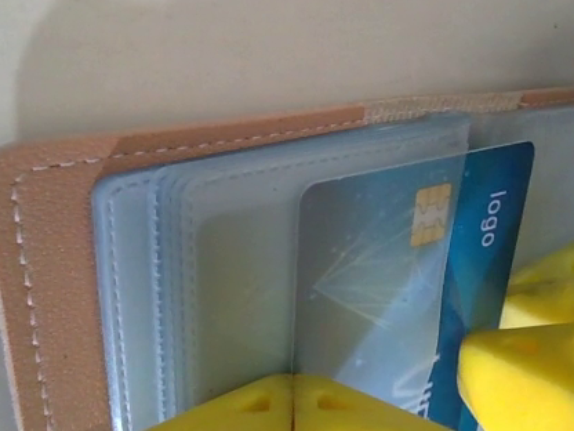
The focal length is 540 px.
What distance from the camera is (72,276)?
0.070m

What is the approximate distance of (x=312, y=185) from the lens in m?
0.084

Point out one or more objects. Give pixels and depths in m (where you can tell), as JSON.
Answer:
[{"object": "blue credit card", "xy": [422, 270], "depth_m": 0.104}, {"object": "clear pockets", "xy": [202, 285]}]

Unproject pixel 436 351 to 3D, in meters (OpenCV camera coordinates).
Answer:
(0.032, 0.029, 0.115)

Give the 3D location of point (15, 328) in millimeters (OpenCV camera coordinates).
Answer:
(-35, 15, 70)

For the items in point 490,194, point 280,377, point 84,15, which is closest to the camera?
point 84,15

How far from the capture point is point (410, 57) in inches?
3.84

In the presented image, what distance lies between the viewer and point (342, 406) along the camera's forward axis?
3.14 inches

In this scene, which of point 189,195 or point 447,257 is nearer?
point 189,195

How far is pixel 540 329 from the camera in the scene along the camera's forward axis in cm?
10.4

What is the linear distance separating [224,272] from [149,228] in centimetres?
1.4

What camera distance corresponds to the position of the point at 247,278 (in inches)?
3.24

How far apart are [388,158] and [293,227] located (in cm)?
2.1

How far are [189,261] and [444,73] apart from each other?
0.206ft

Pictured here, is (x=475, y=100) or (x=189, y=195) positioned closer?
(x=189, y=195)

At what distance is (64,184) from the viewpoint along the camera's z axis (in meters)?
0.066

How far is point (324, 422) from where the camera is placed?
0.074 m

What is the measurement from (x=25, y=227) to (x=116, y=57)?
0.024 metres
